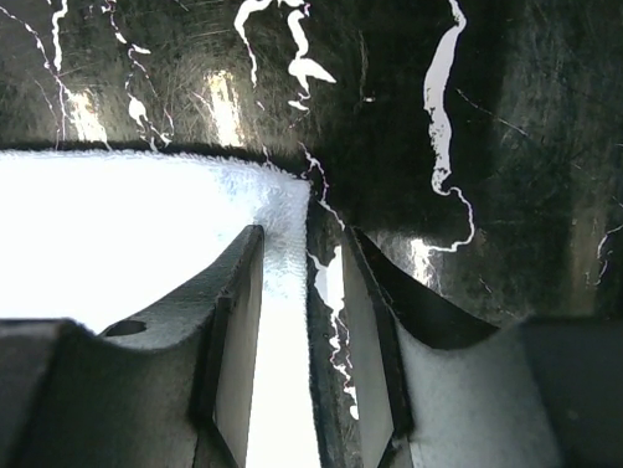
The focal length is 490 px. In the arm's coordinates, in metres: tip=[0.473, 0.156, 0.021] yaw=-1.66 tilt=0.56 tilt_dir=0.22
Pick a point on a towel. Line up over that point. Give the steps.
Towel: pixel (83, 237)
Where the gripper would land: (307, 226)
Gap right in the image ≈ -0.081 m
Gap up in the image ≈ -0.009 m
Image right, in the arm's axes = (cos(yaw), sin(yaw)) = (cos(-1.66), sin(-1.66)) = (-0.089, -0.996)
Image up, in the arm's axes = (-sin(yaw), cos(yaw)) = (0.996, -0.089)
Move = gap right · image right + gap up · image up = -0.081 · (-0.089, -0.996) + (-0.009) · (0.996, -0.089) = (-0.002, 0.081) m
Goal = tip + move = (0.473, 0.156) + (-0.002, 0.081) = (0.471, 0.237) m
Length of the move = √((-0.002)² + 0.081²) = 0.081 m
Lined up to begin with (within 0.02 m)? 0.081 ≥ 0.02, so no
